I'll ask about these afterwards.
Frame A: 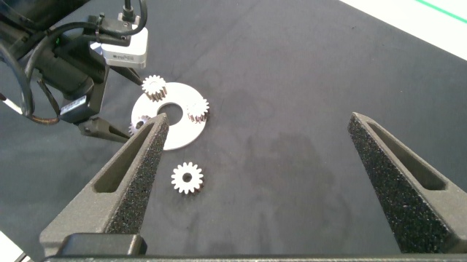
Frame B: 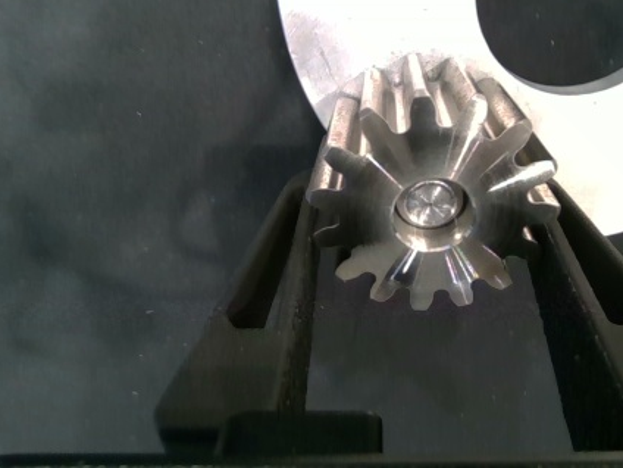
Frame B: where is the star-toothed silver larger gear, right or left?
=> right
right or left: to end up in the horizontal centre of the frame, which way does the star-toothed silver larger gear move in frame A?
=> right
